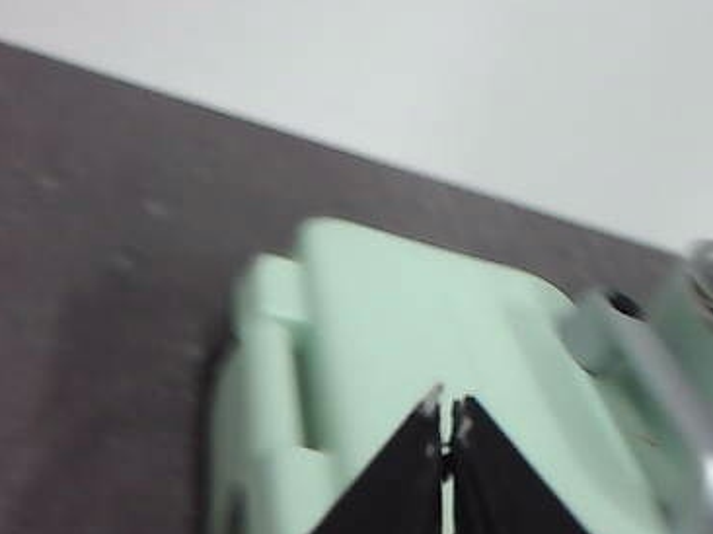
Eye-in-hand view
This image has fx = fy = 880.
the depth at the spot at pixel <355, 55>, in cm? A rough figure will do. ~74 cm
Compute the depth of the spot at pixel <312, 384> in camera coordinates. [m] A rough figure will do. ~0.36 m
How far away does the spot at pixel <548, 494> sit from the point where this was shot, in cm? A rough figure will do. ~9 cm
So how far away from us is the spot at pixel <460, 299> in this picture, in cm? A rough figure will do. ~44 cm
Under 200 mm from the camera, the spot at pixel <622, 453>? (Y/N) N
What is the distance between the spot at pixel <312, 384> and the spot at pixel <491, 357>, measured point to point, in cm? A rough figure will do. ~9 cm
